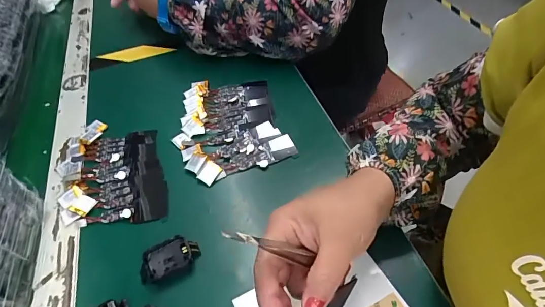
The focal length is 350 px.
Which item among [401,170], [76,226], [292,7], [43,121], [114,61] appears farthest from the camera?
[114,61]

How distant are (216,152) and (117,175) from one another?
112mm

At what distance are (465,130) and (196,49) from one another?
38.4cm

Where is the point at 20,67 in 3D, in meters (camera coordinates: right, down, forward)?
(-0.365, -0.124, 0.503)

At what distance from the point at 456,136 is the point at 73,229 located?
390mm

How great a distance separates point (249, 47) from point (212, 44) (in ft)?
0.186

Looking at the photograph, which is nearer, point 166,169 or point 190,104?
point 166,169

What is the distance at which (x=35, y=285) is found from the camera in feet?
1.061

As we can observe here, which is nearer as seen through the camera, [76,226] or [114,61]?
[76,226]

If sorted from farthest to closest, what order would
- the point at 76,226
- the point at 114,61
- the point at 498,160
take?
the point at 114,61 > the point at 76,226 > the point at 498,160

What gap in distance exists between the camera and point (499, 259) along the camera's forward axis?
0.220 metres

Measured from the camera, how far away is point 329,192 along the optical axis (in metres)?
0.261

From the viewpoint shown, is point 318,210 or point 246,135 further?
point 246,135

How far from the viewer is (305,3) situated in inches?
17.48

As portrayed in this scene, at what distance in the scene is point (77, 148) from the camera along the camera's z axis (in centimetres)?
42.8

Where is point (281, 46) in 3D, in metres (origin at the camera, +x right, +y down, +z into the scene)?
(0.012, -0.147, 0.481)

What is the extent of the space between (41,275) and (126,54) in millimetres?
374

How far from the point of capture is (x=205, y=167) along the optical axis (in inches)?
15.17

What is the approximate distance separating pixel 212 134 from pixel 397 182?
9.13 inches

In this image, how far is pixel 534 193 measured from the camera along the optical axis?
213mm

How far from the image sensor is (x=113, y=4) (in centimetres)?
64.4

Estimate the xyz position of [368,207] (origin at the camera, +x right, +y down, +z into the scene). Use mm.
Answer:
(72, 41, 262)

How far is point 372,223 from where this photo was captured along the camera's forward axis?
25.8cm
